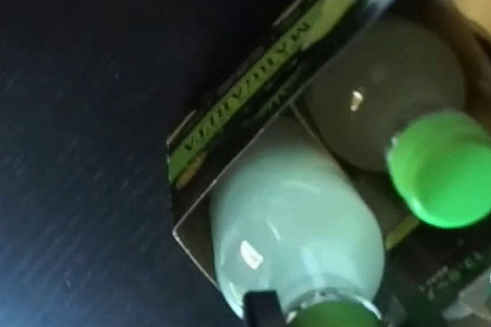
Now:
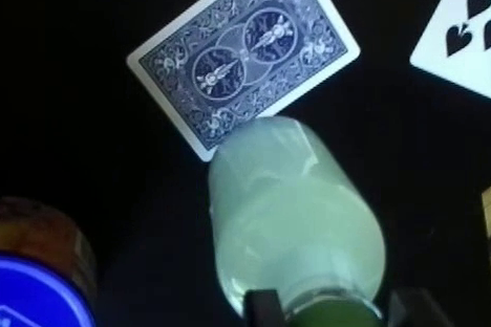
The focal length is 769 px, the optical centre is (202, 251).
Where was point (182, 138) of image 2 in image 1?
out of view
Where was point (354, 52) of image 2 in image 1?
out of view
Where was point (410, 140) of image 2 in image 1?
out of view
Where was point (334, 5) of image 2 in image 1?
out of view
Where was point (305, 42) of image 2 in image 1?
out of view
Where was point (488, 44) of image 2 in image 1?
out of view
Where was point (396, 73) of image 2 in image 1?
out of view
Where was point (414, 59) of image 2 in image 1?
out of view
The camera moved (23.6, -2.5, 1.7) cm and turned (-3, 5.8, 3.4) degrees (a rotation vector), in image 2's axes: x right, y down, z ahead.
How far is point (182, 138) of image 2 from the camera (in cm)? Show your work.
Match in image 1: out of view, so can't triangulate
Depth ≈ 36.1 cm
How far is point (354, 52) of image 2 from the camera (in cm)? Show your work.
Match in image 1: out of view, so can't triangulate
Depth ≈ 34.8 cm
